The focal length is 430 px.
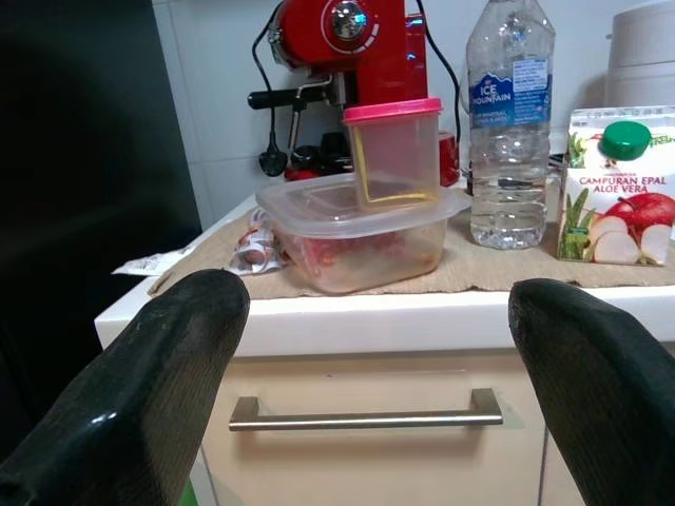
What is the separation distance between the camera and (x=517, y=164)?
339 mm

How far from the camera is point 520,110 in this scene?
32.4 cm

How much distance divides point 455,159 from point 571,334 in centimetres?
62.2

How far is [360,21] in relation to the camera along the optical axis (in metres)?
0.547

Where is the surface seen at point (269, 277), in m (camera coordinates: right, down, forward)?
(-0.055, 0.022, 0.337)

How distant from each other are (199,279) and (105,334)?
26.0 cm

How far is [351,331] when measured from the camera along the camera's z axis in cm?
29.6

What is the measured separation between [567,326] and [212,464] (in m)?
0.357

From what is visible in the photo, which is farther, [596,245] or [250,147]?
[250,147]

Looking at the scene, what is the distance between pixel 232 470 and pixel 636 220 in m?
0.363

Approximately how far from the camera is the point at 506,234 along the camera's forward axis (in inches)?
13.96

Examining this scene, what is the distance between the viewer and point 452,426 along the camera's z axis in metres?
0.306

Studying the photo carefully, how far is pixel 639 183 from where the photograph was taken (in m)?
0.287

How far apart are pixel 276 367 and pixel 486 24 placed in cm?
30.0

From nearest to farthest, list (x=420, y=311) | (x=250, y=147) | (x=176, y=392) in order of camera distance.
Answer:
(x=176, y=392), (x=420, y=311), (x=250, y=147)

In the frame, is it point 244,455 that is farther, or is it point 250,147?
point 250,147

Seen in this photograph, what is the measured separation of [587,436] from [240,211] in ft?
1.778

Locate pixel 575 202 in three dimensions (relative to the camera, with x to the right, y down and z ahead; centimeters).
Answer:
(16.8, -3.3, 30.7)

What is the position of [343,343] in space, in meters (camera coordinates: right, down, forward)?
(0.002, 0.065, 0.299)

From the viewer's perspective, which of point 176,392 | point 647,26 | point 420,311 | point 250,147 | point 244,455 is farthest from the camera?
point 250,147

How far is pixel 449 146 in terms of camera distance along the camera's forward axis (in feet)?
2.136

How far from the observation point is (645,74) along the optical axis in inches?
22.33
